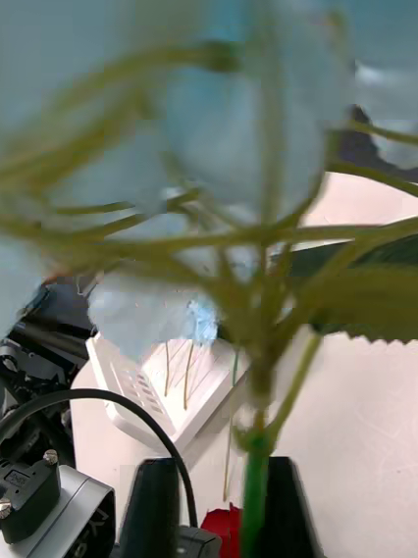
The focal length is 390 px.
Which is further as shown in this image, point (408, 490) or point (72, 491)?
point (408, 490)

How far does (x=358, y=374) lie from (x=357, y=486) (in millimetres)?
115

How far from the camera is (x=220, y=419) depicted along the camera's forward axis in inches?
20.98

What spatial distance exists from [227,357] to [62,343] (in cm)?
73.6

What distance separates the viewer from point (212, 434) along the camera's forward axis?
1.728 feet

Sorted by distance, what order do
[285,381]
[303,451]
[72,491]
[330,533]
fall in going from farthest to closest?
[285,381] → [303,451] → [330,533] → [72,491]

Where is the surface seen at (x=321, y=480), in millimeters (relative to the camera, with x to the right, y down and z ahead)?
(114, 205, 390)

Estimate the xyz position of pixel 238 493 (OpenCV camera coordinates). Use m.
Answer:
(0.035, 0.249, 0.444)

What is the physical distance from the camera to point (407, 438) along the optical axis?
0.357m

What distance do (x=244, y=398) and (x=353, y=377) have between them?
0.153 meters

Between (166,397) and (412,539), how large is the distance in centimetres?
39.6

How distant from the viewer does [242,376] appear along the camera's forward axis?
54.8 cm

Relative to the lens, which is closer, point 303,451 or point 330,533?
point 330,533

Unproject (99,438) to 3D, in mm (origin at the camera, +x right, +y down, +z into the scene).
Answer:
(-203, 297, 712)

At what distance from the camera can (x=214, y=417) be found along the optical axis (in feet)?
1.784

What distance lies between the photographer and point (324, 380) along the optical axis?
1.493 feet

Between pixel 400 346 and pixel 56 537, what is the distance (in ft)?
1.274

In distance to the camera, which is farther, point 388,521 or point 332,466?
point 332,466

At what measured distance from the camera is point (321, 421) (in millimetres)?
428

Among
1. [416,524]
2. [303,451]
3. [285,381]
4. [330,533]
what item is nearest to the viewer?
[416,524]

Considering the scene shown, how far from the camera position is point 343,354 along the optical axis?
45.7 cm

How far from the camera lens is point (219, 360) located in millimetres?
592

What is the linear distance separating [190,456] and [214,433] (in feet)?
0.154
